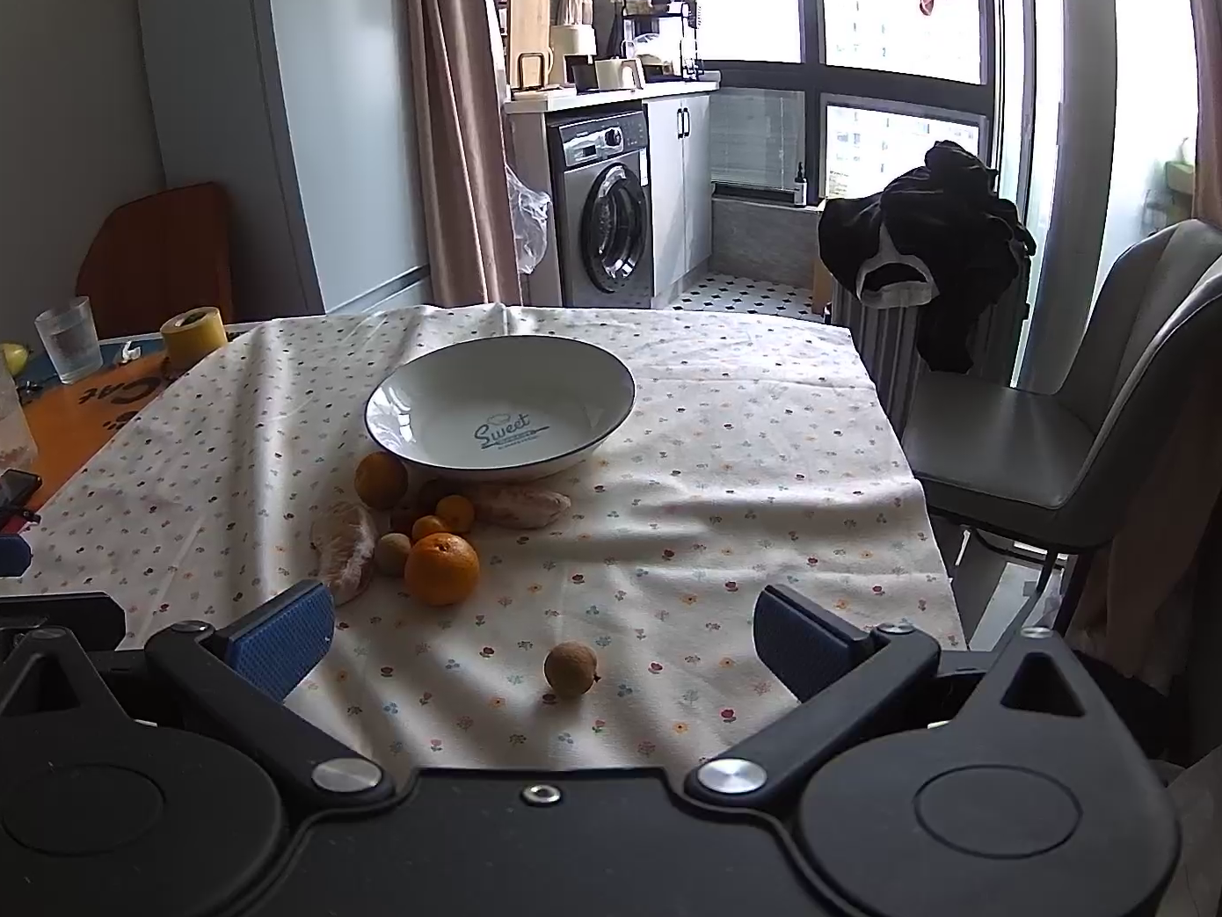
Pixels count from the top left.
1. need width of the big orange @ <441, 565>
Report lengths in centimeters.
Somewhere near 4.2 centimeters.
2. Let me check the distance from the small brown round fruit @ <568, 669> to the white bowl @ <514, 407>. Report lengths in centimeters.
Roughly 27.9 centimeters in a straight line.
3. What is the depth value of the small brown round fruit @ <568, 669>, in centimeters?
The depth is 30.2 centimeters.
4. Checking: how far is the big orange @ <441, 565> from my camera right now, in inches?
Maybe 14.0 inches.
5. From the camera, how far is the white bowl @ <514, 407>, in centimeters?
54.4 centimeters from the camera.
